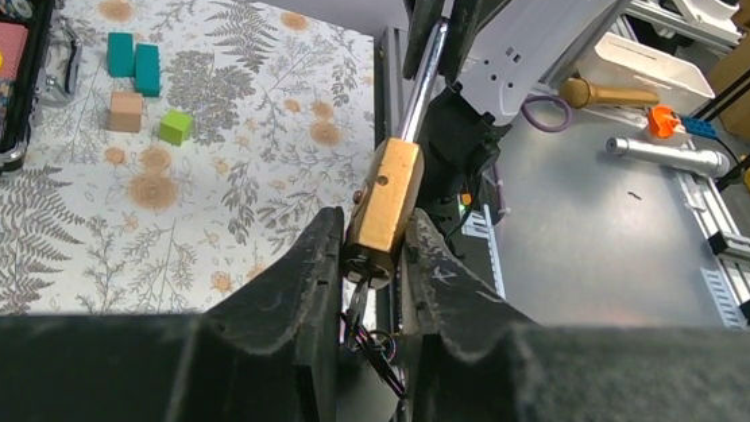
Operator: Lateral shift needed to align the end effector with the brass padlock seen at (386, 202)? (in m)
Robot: right by 0.004m
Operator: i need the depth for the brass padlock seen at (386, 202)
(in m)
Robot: 0.124m
